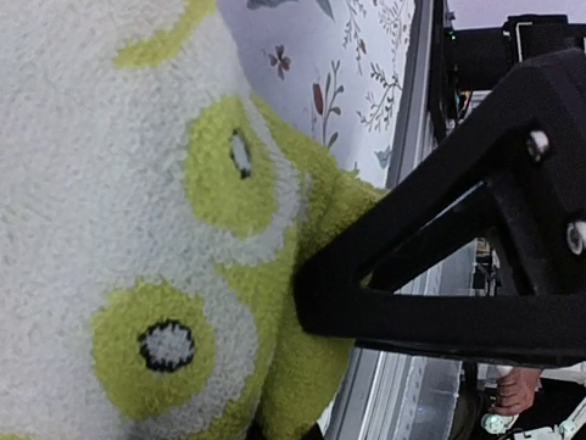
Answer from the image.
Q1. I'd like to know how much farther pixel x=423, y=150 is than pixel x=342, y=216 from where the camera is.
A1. Around 186 millimetres, I think.

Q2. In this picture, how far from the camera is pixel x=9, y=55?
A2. The depth is 46 millimetres.

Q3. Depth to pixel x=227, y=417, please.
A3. It's about 78 millimetres away.

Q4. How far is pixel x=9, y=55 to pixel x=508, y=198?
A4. About 102 millimetres apart.

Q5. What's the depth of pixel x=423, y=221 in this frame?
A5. About 89 millimetres.

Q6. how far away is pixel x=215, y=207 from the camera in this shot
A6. Approximately 75 millimetres.

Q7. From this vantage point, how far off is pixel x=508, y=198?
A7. 89 millimetres or so.

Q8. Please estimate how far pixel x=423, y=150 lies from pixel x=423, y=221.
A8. roughly 215 millimetres

